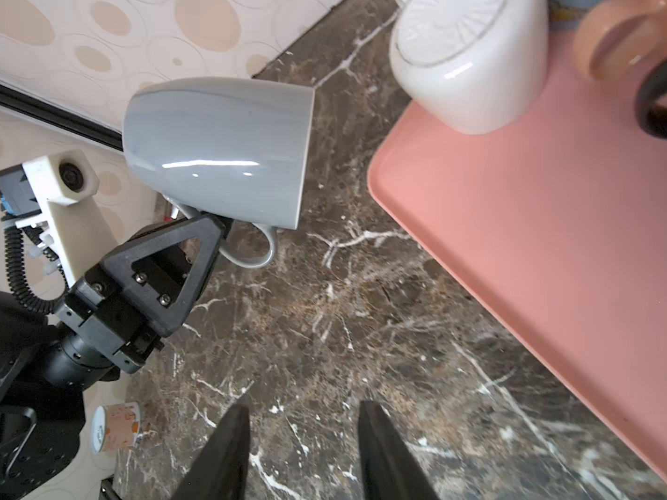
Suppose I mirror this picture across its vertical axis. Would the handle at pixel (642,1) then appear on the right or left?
Left
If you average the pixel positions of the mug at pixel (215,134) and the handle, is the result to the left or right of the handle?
Left
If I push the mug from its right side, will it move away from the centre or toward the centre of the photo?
Away from the centre
